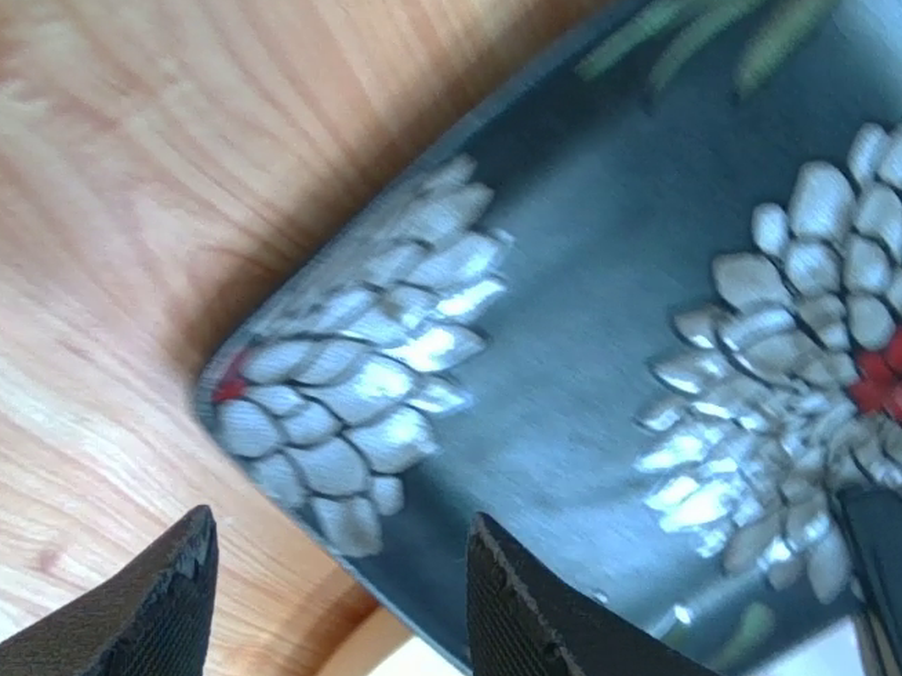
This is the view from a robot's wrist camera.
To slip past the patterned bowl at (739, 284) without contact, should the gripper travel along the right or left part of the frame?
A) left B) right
A
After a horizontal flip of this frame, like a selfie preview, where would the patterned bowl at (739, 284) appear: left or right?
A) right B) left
B
